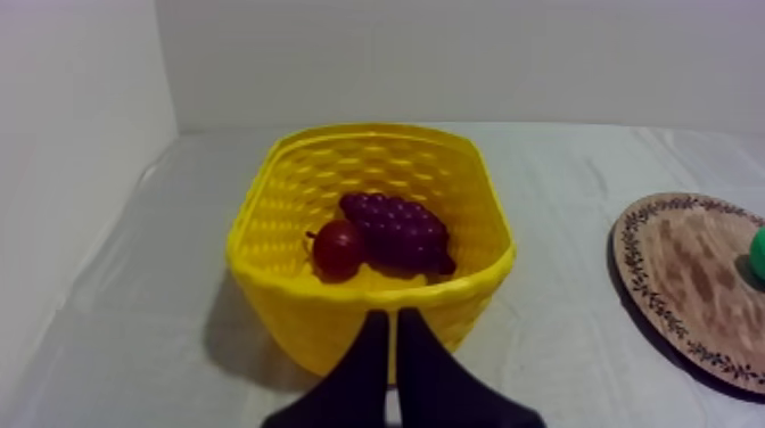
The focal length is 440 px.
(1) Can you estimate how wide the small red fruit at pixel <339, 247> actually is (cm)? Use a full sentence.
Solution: In reality, the small red fruit at pixel <339, 247> is 5.0 cm wide.
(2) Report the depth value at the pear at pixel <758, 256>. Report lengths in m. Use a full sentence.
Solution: From the lens, the pear at pixel <758, 256> is about 0.349 m away.
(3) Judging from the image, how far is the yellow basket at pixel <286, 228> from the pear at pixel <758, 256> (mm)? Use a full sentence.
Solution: A string stretched from the yellow basket at pixel <286, 228> to the pear at pixel <758, 256> would measure 501 mm.
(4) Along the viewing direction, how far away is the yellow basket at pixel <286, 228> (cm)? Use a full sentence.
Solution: The depth of the yellow basket at pixel <286, 228> is 39.3 cm.
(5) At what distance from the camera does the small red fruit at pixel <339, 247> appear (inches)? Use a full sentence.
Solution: The small red fruit at pixel <339, 247> appears at a camera distance of 15.0 in.
